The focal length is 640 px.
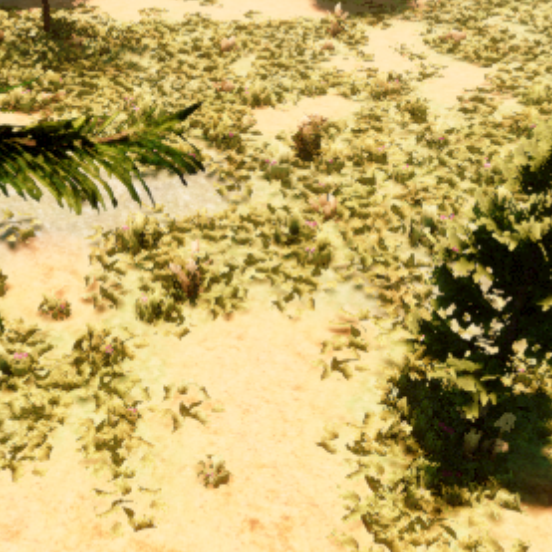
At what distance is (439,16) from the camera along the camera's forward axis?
18001 millimetres

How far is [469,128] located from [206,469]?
328 inches

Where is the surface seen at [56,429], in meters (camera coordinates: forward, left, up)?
(7.13, 2.58, -1.81)

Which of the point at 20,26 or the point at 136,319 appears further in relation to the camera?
the point at 20,26

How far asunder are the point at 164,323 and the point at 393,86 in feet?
24.6

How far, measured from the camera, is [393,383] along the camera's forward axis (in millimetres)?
8089

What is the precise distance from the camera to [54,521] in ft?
19.9

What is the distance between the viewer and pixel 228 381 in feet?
26.4

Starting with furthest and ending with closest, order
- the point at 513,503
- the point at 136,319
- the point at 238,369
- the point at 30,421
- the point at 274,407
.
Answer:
1. the point at 136,319
2. the point at 238,369
3. the point at 274,407
4. the point at 30,421
5. the point at 513,503

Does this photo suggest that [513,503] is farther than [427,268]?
No

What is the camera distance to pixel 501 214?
610 centimetres

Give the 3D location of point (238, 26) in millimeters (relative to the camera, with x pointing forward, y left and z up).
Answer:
(16695, 1061, 6274)

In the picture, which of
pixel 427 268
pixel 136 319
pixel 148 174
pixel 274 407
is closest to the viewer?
pixel 274 407

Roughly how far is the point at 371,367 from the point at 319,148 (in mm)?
5043

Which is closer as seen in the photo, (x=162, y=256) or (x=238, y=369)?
(x=238, y=369)

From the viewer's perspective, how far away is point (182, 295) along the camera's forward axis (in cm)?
930

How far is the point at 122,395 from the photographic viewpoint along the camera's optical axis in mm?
7625

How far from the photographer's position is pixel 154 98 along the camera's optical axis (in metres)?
13.0

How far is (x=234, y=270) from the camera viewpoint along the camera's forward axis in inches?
383

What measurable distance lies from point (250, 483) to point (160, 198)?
5.68 metres

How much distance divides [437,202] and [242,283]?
11.2ft

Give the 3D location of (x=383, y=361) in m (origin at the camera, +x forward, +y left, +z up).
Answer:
(8.45, -1.36, -1.15)

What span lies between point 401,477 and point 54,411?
4.02m
